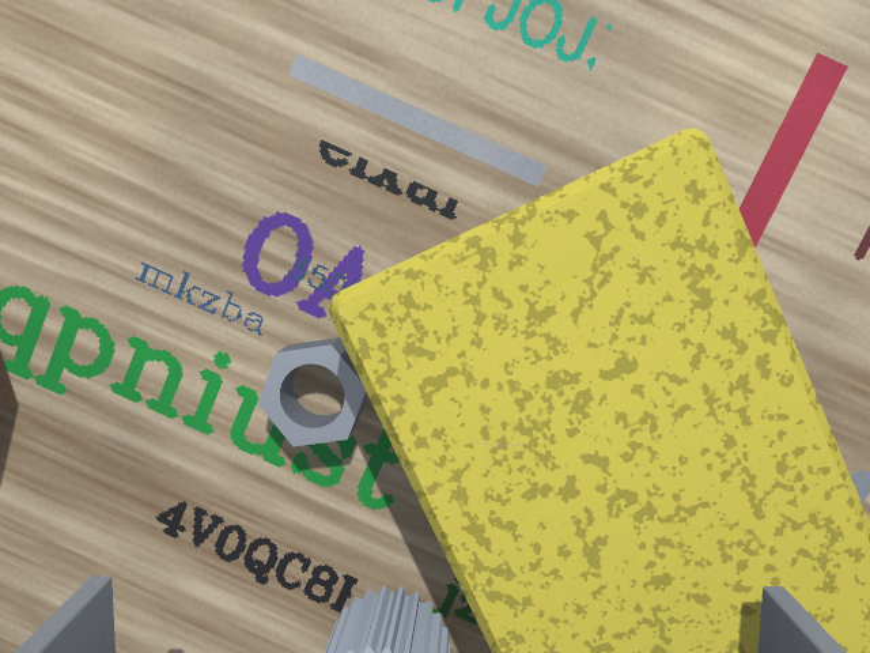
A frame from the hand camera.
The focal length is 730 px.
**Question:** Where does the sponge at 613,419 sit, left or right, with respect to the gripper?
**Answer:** From what I can see, right.

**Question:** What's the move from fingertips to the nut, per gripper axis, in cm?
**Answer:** 3.0 centimetres left, 3.0 centimetres up and 3.7 centimetres forward to get there.

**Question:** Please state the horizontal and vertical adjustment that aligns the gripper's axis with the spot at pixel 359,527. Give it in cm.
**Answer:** Adjust 1.7 centimetres left and 0.2 centimetres up.

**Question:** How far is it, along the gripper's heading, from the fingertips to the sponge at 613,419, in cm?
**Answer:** About 0.8 centimetres.

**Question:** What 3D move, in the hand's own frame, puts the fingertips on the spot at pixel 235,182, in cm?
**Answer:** 4.1 centimetres left, 7.6 centimetres up and 4.4 centimetres forward to reach the spot at pixel 235,182.

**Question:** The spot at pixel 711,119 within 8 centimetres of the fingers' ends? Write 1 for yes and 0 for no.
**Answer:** 0

